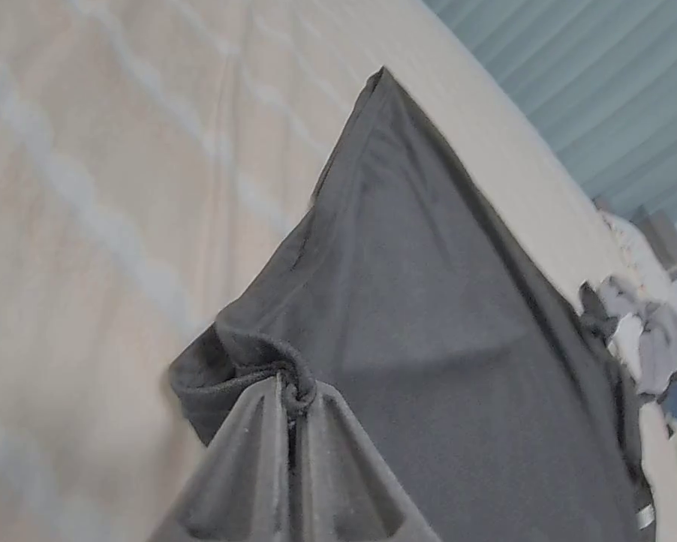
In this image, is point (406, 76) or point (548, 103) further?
point (548, 103)

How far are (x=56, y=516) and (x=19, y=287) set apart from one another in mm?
70

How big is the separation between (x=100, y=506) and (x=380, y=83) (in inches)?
14.47

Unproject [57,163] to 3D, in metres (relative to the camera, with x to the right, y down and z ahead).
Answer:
(-0.105, -0.037, 0.119)

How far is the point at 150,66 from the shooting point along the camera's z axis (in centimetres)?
17.1

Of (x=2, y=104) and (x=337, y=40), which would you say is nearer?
(x=2, y=104)

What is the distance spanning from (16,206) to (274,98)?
0.174m

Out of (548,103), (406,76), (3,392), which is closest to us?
(3,392)

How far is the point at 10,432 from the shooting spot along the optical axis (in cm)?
8.5

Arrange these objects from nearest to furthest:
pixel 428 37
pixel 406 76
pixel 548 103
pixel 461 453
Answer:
1. pixel 461 453
2. pixel 406 76
3. pixel 428 37
4. pixel 548 103

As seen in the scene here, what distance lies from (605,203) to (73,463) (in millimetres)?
2086

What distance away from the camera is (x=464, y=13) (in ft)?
4.248

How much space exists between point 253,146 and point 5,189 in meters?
0.127

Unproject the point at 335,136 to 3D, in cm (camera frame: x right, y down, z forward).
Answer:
(-0.1, -9.5, 26.4)

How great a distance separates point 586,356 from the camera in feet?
1.394

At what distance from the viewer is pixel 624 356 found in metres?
0.573

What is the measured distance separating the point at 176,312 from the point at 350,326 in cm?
8.0

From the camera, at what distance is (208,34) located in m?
0.215

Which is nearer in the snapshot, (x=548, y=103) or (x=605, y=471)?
(x=605, y=471)

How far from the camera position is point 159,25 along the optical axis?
0.186 m

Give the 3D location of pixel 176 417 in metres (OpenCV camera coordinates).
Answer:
(-0.051, 0.050, 0.121)

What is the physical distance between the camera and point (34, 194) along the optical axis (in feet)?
0.360

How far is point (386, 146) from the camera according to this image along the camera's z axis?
303mm
